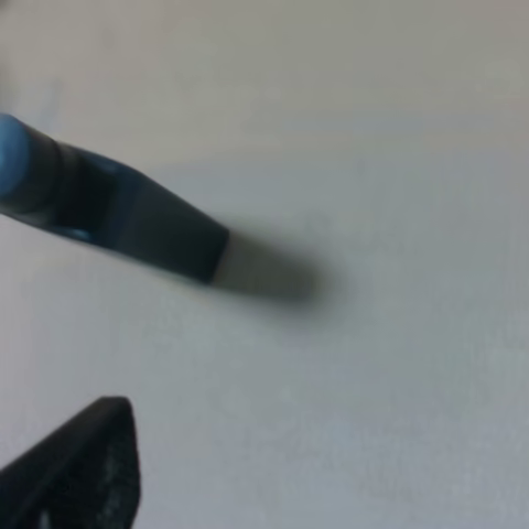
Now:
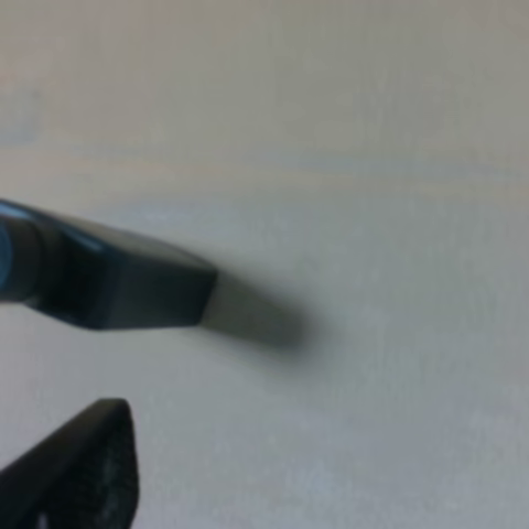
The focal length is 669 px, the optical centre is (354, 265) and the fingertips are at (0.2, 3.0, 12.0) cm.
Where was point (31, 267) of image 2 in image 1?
[46, 174]
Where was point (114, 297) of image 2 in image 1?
[127, 220]
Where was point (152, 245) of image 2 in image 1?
[167, 188]
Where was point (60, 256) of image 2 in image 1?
[75, 170]
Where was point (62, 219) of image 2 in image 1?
[80, 147]
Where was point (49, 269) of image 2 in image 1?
[63, 182]
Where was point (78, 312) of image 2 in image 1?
[90, 230]
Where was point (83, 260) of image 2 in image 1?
[98, 178]
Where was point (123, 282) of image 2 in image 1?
[138, 206]
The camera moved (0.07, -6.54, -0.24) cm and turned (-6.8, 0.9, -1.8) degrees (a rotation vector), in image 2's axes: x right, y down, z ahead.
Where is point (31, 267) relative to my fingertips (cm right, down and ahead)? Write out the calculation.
Match in image 1: (46, 174)
Lens distortion: small
With the camera's turn undone = (46, 174) rotated by (6.8, -0.9, 1.8) degrees = (30, 80)
Shift in y = 80 - 267 = -187 px
Pixels from centre = 80 - 265 = -185 px
Depth = (focal length · move down - pixels from centre · move ahead) / shift = (669 · (-6.54) - (-185) · (-0.24)) / (-187) = (-4375.26 - 44.4) / (-187) = -4419.66 / (-187) = 23.6 cm
Right of the camera = (x - centre x) · depth / focal length = (31 - 354) · 23.6 / 669 = -11.4 cm
Down from the camera = (y - centre y) · depth / focal length = (267 - 265) · 23.6 / 669 = 0.1 cm
Offset = (right, down, depth) - fingertips = (-11.4, 0.1, 23.6) - (0.2, 3.0, 12.0) = (-11.6, -2.9, 11.6) cm
If I closed now, would that point be between the fingertips? no
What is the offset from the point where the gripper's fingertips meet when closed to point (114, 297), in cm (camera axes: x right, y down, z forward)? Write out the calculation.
Match in image 1: (127, 220)
Lens distortion: small
With the camera's turn undone = (127, 220) rotated by (6.8, -0.9, 1.8) degrees = (114, 131)
Shift in y = 131 - 297 = -166 px
Pixels from centre = 131 - 265 = -134 px
Depth = (focal length · move down - pixels from centre · move ahead) / shift = (669 · (-6.54) - (-134) · (-0.24)) / (-166) = (-4375.26 - 32.16) / (-166) = -4407.42 / (-166) = 26.6 cm
Right of the camera = (x - centre x) · depth / focal length = (114 - 354) · 26.6 / 669 = -9.5 cm
Down from the camera = (y - centre y) · depth / focal length = (297 - 265) · 26.6 / 669 = 1.3 cm
Offset = (right, down, depth) - fingertips = (-9.5, 1.3, 26.6) - (0.2, 3.0, 12.0) = (-9.7, -1.7, 14.6) cm
If I closed now, would that point be between the fingertips? no
